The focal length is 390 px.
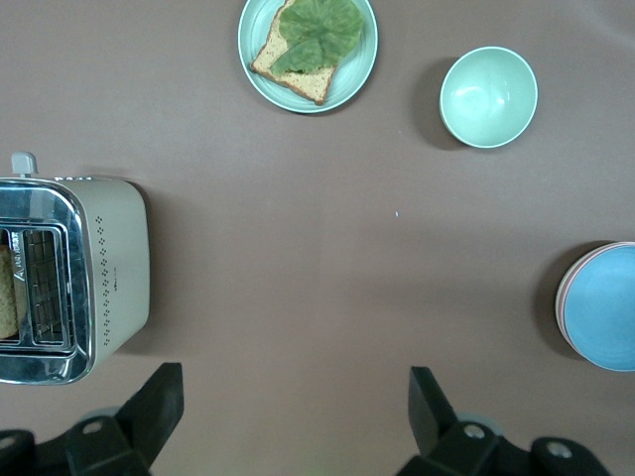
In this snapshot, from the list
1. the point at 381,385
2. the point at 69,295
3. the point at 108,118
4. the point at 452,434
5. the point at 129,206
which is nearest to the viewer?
the point at 452,434

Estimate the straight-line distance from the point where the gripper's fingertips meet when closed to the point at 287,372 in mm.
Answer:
516

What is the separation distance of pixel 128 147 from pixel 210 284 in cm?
24.9

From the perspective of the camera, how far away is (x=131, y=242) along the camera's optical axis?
545 mm

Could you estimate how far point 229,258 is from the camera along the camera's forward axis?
0.621m

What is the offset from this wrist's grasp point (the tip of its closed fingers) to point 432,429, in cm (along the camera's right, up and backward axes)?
(4.5, 0.5, 4.7)

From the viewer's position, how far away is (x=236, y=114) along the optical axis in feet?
1.915

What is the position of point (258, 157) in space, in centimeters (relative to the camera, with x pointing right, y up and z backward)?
(-9.6, 13.2, -59.5)

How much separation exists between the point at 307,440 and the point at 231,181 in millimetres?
465

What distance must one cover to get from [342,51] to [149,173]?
0.346 meters

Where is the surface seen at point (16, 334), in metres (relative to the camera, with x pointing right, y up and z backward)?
(-0.371, -0.113, -0.465)

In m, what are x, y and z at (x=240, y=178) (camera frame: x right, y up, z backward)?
(-0.125, 0.099, -0.600)

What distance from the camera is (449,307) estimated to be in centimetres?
63.4

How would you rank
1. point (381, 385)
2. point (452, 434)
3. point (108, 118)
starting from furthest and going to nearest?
point (381, 385) → point (108, 118) → point (452, 434)

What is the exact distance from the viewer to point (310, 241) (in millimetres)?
616

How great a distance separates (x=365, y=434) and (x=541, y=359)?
0.328 metres

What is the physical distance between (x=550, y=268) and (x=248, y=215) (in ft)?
1.628

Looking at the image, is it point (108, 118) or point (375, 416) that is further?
point (375, 416)

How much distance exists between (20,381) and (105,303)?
0.140m

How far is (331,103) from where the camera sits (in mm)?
568

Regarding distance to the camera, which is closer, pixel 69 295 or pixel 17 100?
pixel 69 295

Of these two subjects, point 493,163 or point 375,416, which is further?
point 375,416

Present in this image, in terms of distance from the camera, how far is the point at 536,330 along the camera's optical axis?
0.641 metres

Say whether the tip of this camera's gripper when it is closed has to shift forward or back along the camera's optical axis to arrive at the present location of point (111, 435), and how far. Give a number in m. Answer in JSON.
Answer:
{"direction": "back", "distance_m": 0.062}

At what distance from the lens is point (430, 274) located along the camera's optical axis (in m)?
0.625

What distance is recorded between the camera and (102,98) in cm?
57.9

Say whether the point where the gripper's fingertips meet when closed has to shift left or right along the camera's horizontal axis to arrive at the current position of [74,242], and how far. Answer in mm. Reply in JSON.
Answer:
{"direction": "left", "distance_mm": 272}
